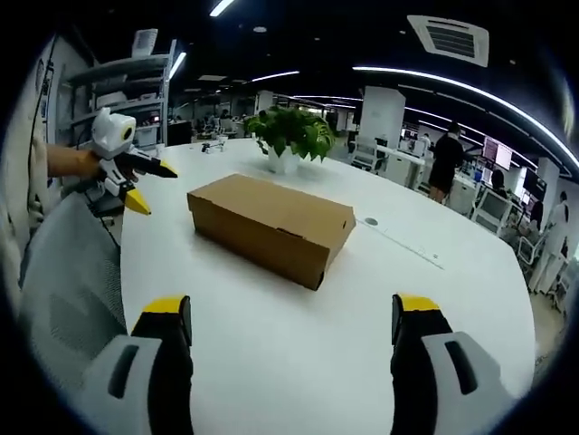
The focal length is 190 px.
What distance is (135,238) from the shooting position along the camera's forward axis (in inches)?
12.80

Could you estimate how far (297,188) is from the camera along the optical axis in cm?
67.2

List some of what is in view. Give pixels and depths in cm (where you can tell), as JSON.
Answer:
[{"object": "grey mesh chair", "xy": [68, 299]}, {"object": "large white table", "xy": [298, 353], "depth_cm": 18.8}, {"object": "potted green plant", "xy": [289, 136], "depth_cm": 69.1}, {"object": "closed brown cardboard shoe box", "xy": [270, 224], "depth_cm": 27.8}]

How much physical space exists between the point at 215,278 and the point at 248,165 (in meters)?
0.709

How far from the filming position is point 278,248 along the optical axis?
284mm

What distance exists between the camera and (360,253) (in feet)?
1.247

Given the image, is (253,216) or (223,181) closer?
(253,216)

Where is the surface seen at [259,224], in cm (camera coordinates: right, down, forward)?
(-4.6, 1.5, 28.3)

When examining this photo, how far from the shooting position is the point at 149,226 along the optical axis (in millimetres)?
376

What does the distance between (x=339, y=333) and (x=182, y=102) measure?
7.410m

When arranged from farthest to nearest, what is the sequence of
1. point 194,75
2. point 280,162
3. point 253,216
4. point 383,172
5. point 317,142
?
1. point 194,75
2. point 383,172
3. point 280,162
4. point 317,142
5. point 253,216

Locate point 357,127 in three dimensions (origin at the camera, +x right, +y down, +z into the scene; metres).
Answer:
(2.110, -2.706, 5.244)

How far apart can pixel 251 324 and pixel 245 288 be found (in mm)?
66

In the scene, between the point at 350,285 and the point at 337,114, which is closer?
the point at 350,285

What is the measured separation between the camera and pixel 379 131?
4.777m

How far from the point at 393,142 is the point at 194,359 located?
19.677 feet

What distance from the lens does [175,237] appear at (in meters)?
0.357

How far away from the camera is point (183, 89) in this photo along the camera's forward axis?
4858 mm
